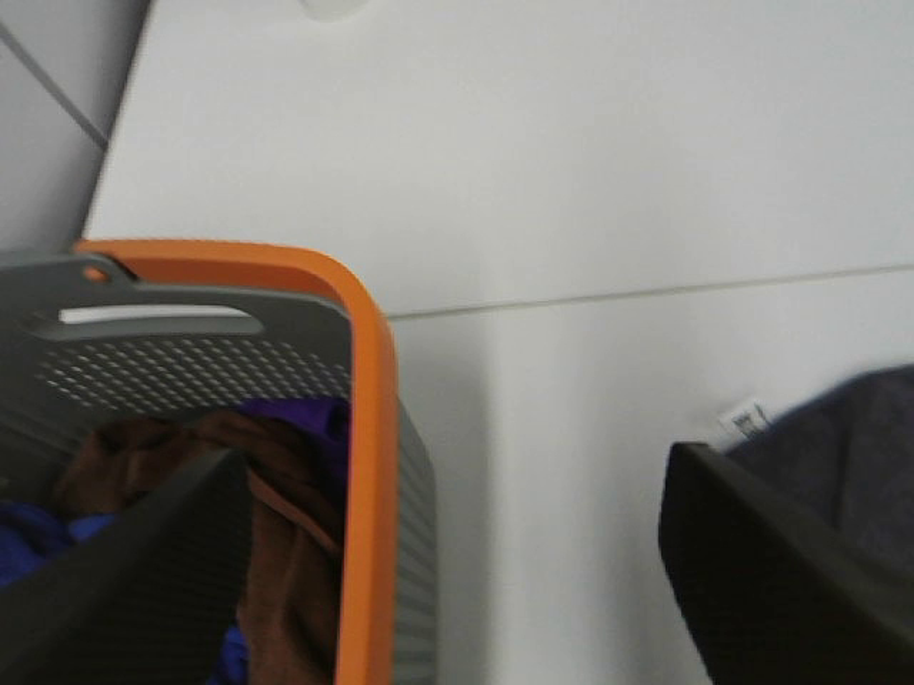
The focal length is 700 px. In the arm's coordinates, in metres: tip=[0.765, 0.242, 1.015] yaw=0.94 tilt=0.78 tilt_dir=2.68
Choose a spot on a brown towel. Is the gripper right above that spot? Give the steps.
Brown towel: pixel (290, 600)
Spot straight below the gripper: (528, 578)
Error right in the image ≈ -0.099 m
Error up in the image ≈ -0.012 m
Image right, in the arm's axes = (cos(yaw), sin(yaw)) = (cos(0.94), sin(0.94)) = (0.590, 0.808)
Image up, in the arm's axes = (-sin(yaw), cos(yaw)) = (-0.808, 0.590)
Move = error right × image right + error up × image up = -0.099 × (0.590, 0.808) + (-0.012) × (-0.808, 0.590) = (-0.049, -0.087) m
Goal = tip + move = (0.765, 0.242) + (-0.049, -0.087) = (0.716, 0.155) m
Length of the move = √((-0.049)² + (-0.087)²) = 0.100 m
Lined up (within 0.02 m)? 0.100 ≥ 0.02, so no
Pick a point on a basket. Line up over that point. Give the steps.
Basket: pixel (290, 327)
Spot straight below the gripper: (528, 578)
Error right in the image ≈ -0.096 m
Error up in the image ≈ 0.099 m
Image right, in the arm's axes = (cos(yaw), sin(yaw)) = (cos(0.94), sin(0.94)) = (0.590, 0.808)
Image up, in the arm's axes = (-sin(yaw), cos(yaw)) = (-0.808, 0.590)
Move = error right × image right + error up × image up = -0.096 × (0.590, 0.808) + 0.099 × (-0.808, 0.590) = (-0.137, -0.019) m
Goal = tip + move = (0.765, 0.242) + (-0.137, -0.019) = (0.628, 0.223) m
Length of the move = √((-0.137)² + (-0.019)²) = 0.138 m
Lined up before moving (within 0.02 m)? 0.138 ≥ 0.02, so no
